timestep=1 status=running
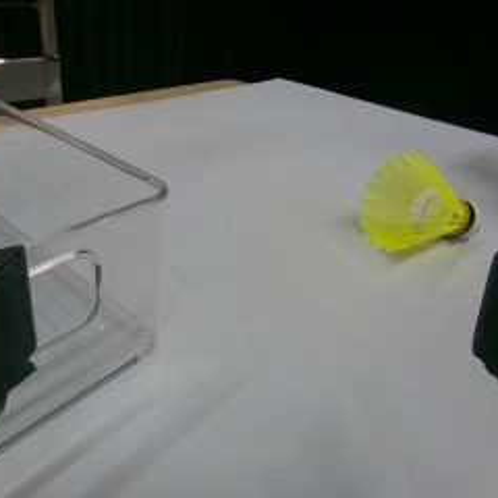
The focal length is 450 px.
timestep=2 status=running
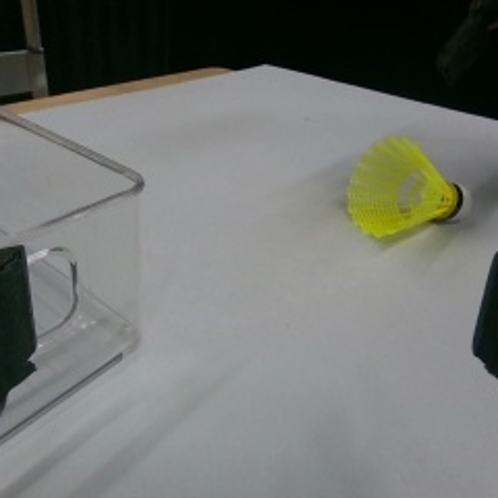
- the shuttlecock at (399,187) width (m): 0.06
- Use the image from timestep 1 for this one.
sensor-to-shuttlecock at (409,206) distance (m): 0.29
